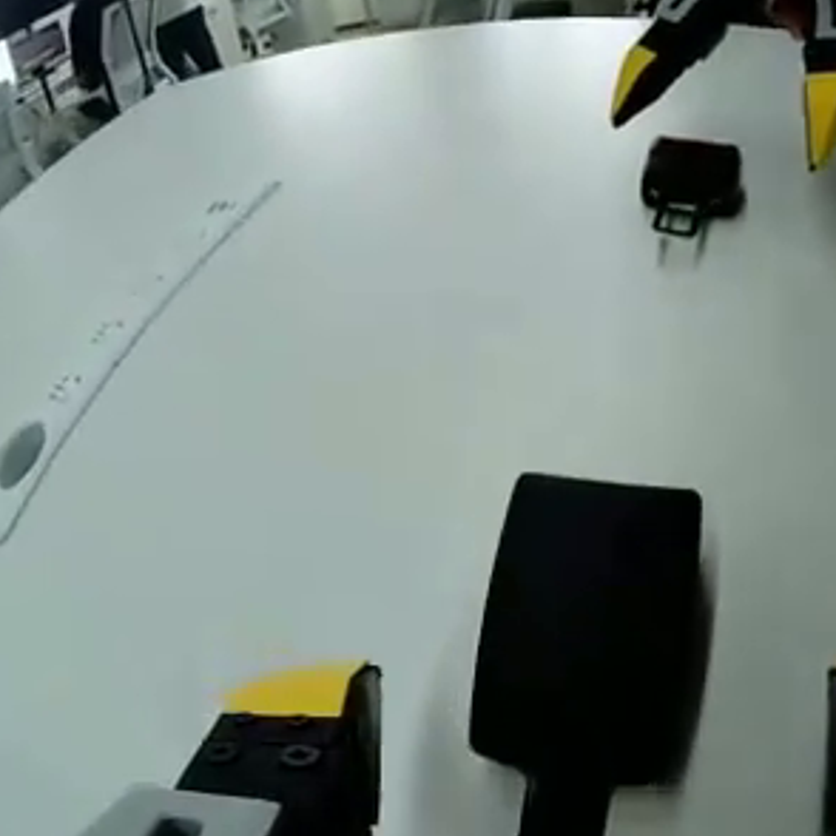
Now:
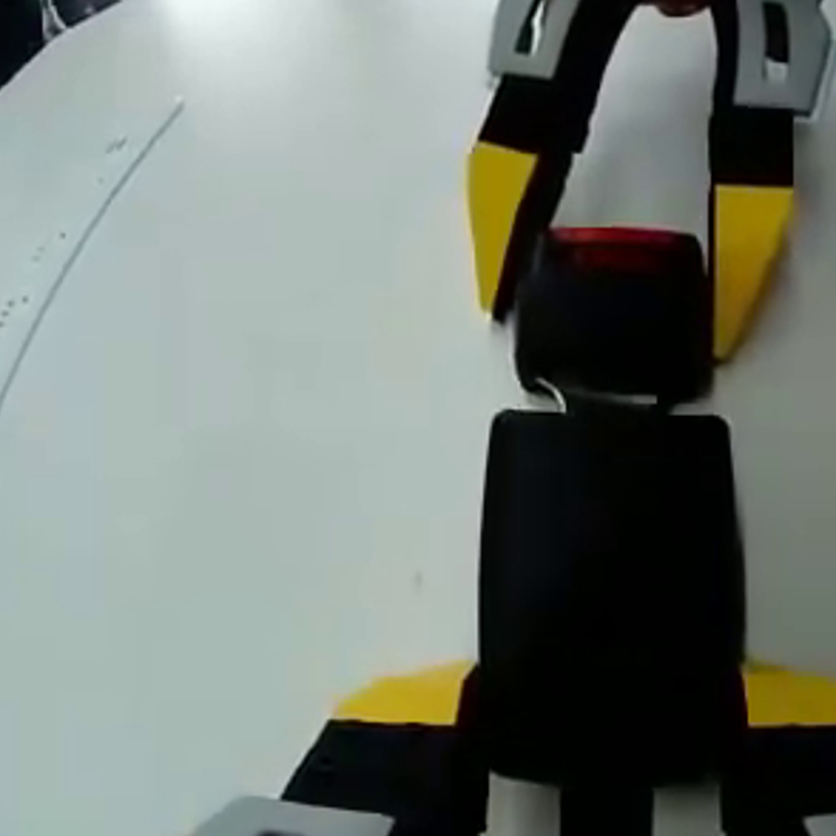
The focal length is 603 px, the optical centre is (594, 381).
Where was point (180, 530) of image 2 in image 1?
[245, 533]
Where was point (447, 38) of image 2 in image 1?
[522, 152]
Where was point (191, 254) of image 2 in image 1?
[282, 313]
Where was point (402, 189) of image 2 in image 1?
[470, 283]
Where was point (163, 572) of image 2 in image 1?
[223, 565]
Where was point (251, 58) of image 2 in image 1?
[347, 147]
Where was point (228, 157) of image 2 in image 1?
[321, 235]
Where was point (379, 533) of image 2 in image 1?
[416, 555]
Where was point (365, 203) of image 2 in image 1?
[438, 291]
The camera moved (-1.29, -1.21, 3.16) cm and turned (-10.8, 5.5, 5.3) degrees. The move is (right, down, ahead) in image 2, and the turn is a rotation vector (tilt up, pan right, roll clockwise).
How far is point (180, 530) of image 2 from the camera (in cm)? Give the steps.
In image 1: (245, 533)
Lens distortion: too large to triangulate
Depth: about 13.8 cm
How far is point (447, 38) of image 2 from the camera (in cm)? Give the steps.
In image 1: (522, 152)
Lens distortion: too large to triangulate
Depth: about 28.0 cm
